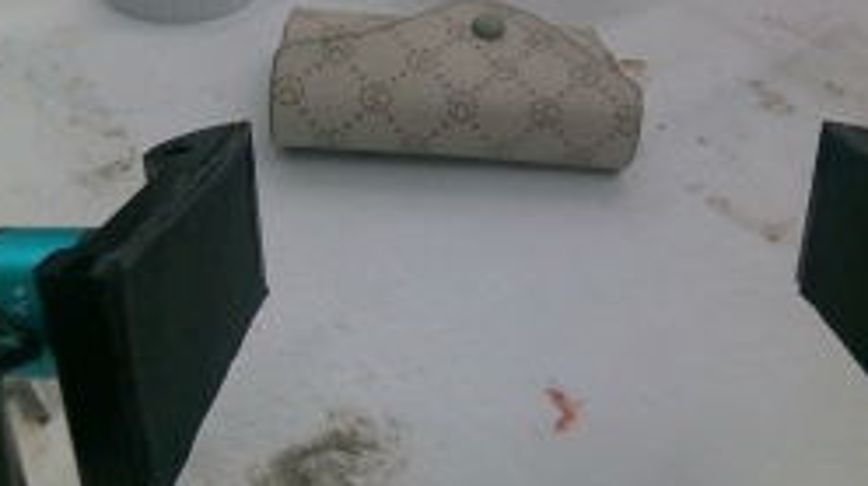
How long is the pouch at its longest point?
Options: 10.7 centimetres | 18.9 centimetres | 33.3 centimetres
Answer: 10.7 centimetres
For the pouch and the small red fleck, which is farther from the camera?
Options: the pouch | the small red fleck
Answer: the pouch
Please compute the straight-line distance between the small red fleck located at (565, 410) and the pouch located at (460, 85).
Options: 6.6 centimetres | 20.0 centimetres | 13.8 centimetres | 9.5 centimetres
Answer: 9.5 centimetres
